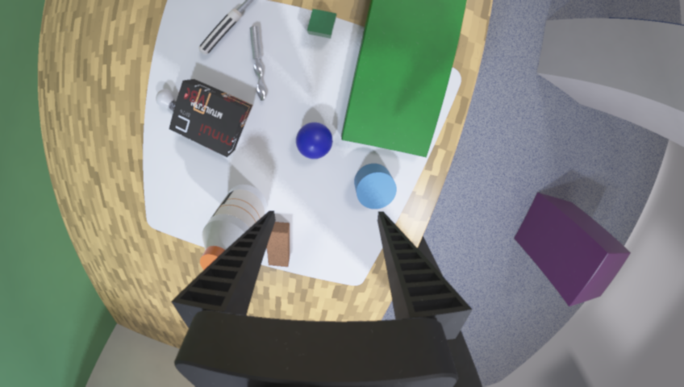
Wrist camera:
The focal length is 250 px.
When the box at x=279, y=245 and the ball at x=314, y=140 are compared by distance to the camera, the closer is the ball.
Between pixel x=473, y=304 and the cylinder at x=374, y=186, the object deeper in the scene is pixel x=473, y=304.
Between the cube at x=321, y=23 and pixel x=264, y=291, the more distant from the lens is pixel x=264, y=291.
